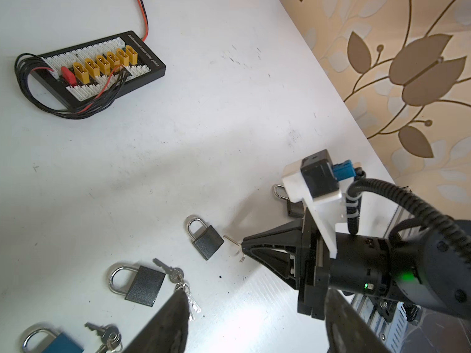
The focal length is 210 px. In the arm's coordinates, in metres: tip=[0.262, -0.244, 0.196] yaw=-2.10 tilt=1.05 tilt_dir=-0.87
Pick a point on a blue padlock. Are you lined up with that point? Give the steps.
Blue padlock: at (52, 349)
Where the gripper would land if it went straight down: (174, 302)
Error right in the image ≈ -0.093 m
Error up in the image ≈ -0.033 m
Image right, in the arm's axes = (cos(yaw), sin(yaw)) = (cos(-2.10), sin(-2.10)) = (-0.505, -0.863)
Image up, in the arm's axes = (-sin(yaw), cos(yaw)) = (0.863, -0.505)
Move = error right × image right + error up × image up = -0.093 × (-0.505, -0.863) + (-0.033) × (0.863, -0.505) = (0.018, 0.097) m
Target = tip + move = (0.262, -0.244) + (0.018, 0.097) = (0.280, -0.147) m
Length of the move = √(0.018² + 0.097²) = 0.099 m
Lined up (within 0.02 m)? 0.099 ≥ 0.02, so no
